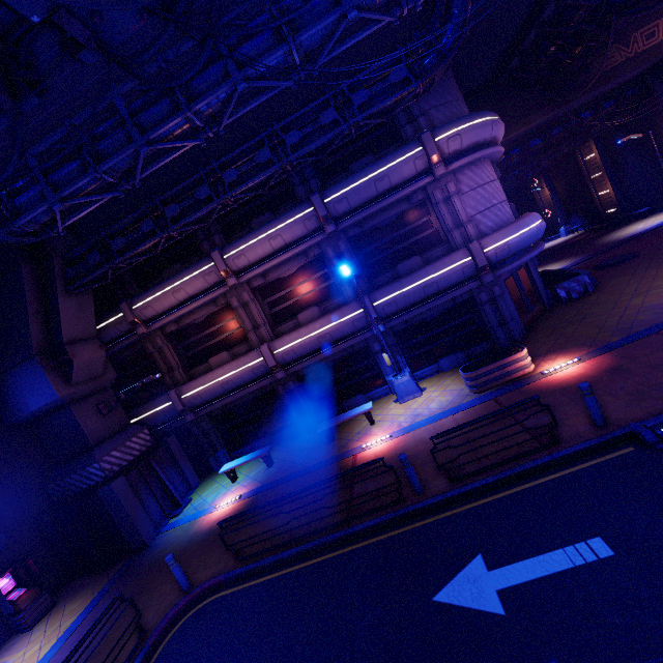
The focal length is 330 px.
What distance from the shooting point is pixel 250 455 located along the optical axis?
14.4 meters

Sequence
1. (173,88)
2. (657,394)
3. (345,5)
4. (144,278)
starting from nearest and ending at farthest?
(345,5), (173,88), (657,394), (144,278)

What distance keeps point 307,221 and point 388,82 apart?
5.47 m

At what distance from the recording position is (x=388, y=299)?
1391cm

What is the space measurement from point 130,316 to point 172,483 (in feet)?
25.5

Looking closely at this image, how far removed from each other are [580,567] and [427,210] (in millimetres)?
12873

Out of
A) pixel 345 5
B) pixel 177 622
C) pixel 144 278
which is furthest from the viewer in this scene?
pixel 144 278

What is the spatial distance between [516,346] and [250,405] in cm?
1220

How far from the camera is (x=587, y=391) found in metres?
7.27

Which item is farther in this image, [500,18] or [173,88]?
[500,18]

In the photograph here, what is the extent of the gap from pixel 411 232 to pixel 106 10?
11.6 m

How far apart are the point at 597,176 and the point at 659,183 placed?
17.3 ft

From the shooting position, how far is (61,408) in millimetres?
13023

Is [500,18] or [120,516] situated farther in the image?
[500,18]

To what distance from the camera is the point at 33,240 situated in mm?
8773

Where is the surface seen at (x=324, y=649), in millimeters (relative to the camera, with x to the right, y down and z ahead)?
(-118, 5575, 5820)

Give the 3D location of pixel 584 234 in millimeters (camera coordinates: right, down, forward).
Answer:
(23984, -9172, 31391)

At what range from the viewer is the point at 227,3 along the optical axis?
26.2ft

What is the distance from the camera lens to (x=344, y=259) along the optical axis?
48.6 feet

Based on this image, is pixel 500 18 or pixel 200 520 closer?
pixel 200 520

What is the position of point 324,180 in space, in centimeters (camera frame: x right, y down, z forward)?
(-30, -669, 1471)

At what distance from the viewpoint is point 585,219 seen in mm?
33875

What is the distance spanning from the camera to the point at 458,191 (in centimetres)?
1378
